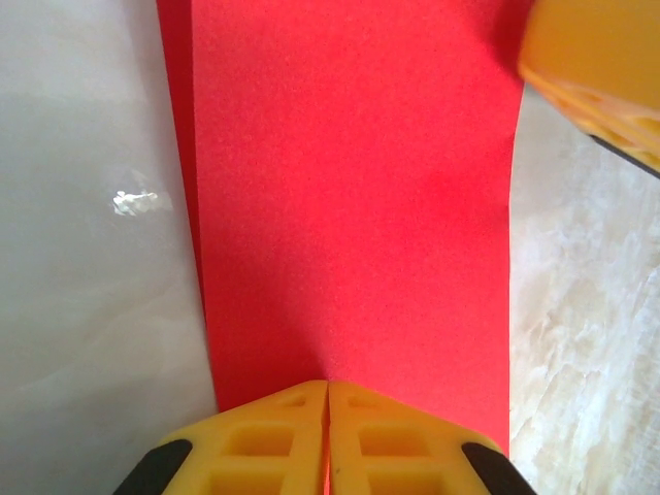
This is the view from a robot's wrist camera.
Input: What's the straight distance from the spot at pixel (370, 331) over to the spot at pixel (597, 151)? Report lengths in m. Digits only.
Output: 0.135
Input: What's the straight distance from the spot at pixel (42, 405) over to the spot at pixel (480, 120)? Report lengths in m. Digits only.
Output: 0.114
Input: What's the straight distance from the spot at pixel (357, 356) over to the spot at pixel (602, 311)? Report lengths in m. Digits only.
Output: 0.161
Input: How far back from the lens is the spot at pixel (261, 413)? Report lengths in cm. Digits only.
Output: 7.3
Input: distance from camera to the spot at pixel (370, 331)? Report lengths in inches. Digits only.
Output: 3.9
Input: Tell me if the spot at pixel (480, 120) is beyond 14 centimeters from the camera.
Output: No
